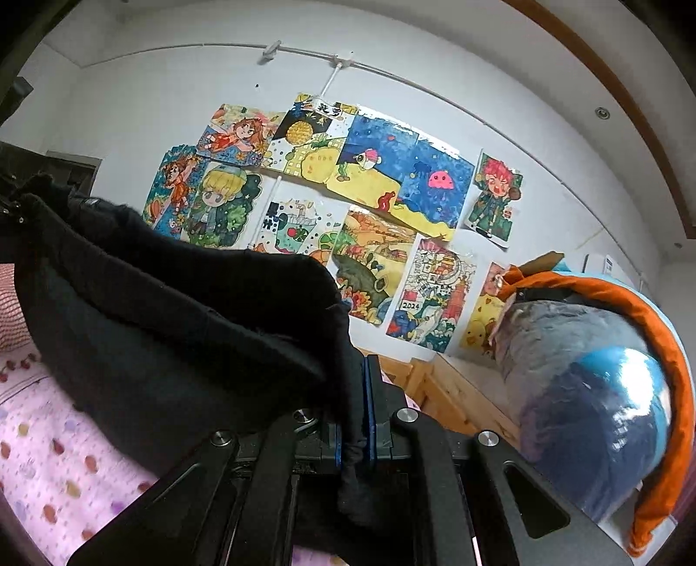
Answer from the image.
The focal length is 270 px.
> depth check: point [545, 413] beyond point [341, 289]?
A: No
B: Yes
A
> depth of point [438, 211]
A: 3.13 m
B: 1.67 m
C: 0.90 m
C
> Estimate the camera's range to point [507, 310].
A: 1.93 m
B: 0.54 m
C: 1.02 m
B
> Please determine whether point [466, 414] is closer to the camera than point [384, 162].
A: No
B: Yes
B
